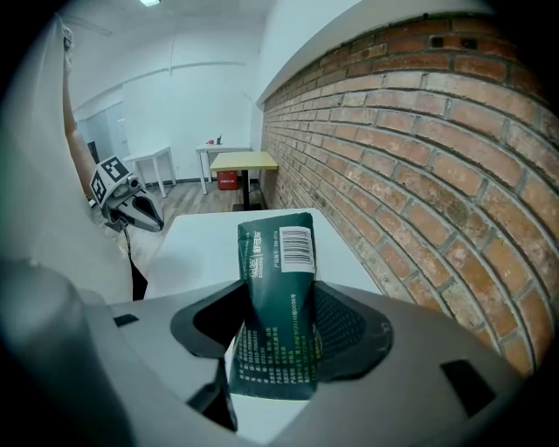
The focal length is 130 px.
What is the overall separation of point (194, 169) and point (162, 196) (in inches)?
30.96

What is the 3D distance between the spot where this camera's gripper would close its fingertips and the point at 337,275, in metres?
0.296

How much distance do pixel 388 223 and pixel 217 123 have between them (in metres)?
2.654

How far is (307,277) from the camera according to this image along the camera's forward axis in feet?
0.306

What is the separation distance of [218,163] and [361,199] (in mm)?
1219

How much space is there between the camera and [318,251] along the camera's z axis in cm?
39.7

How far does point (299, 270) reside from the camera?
9.5 centimetres

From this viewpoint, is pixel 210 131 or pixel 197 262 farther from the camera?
pixel 210 131

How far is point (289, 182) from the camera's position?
93.6cm

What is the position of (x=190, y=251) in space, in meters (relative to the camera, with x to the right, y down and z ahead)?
(-0.256, 0.085, 0.333)

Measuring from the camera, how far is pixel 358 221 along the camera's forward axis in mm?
378

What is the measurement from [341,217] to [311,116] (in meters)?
0.546

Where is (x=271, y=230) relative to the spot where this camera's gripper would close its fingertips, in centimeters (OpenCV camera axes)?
(0.0, -4.6, 0.1)

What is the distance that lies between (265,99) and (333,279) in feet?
7.528

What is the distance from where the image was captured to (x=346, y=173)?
41.2 centimetres

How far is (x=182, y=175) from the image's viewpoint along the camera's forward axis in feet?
7.308

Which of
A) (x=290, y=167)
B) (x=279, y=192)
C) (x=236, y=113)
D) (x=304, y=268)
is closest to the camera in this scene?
(x=304, y=268)

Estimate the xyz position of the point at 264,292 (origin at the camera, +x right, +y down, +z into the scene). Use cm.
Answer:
(-1.1, 5.2, 9.0)

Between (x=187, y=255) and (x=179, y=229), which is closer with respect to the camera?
(x=187, y=255)

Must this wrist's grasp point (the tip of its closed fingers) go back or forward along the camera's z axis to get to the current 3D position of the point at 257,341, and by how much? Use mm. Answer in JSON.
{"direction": "back", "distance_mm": 31}

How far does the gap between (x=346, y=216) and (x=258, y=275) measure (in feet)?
1.377

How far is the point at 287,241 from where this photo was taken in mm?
103

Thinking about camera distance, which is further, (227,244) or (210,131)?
(210,131)

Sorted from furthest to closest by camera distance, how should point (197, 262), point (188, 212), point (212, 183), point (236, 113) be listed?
point (212, 183), point (236, 113), point (188, 212), point (197, 262)

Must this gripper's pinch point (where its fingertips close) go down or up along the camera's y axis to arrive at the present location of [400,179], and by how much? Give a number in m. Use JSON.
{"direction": "up", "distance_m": 0.152}

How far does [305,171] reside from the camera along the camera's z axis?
2.279 feet

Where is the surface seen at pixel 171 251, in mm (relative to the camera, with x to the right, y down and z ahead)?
(-319, 87, 321)
